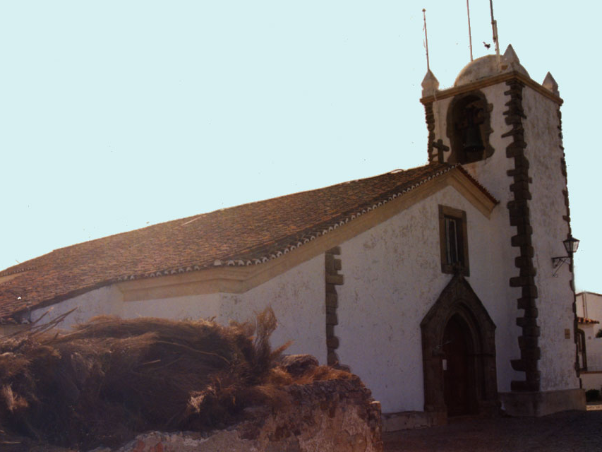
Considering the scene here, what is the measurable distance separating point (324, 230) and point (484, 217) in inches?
250

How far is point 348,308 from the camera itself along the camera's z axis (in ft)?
39.6

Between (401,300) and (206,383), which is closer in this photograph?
(206,383)

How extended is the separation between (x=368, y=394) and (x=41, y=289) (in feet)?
35.3

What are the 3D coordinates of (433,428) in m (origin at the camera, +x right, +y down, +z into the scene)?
(2.58, 3.93, 13.26)

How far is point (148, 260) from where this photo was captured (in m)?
13.7

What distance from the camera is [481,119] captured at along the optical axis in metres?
17.4

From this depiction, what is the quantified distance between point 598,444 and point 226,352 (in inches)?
346

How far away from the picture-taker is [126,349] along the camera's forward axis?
4.28 m

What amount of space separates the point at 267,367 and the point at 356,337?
7212 millimetres

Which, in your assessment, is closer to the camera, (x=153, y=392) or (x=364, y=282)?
(x=153, y=392)

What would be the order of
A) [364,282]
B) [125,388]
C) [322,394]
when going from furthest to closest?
[364,282] → [322,394] → [125,388]

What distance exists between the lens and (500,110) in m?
16.9

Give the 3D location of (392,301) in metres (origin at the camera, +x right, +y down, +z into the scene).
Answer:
(1.74, 1.45, 13.04)

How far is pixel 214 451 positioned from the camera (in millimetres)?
4193

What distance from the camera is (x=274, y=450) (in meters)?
4.69

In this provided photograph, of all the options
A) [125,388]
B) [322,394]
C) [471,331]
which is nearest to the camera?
[125,388]

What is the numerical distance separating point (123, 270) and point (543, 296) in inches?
396

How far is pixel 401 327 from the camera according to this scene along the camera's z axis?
13.2 metres

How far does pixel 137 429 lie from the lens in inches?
156

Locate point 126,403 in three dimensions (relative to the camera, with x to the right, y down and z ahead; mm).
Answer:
(-1065, 1084, 4125)

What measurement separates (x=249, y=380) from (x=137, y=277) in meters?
7.71
